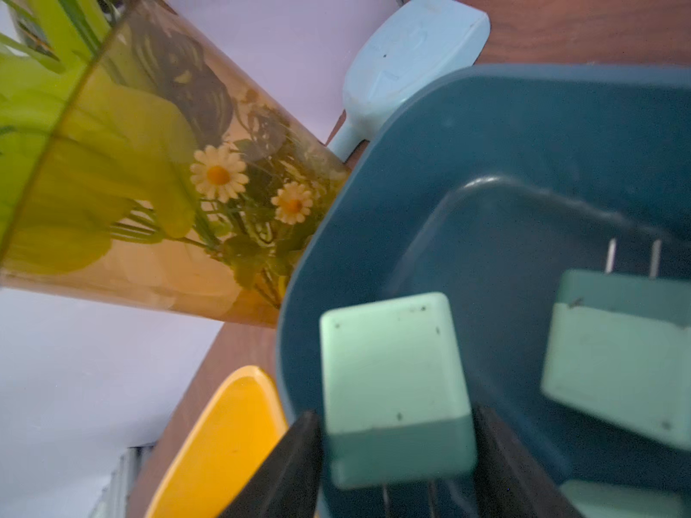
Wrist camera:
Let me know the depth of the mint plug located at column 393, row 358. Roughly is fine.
0.08 meters

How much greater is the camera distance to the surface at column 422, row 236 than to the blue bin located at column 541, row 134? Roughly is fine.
0.07 meters

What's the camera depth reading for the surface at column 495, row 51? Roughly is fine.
0.22 meters

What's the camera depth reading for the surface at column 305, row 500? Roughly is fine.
0.08 meters

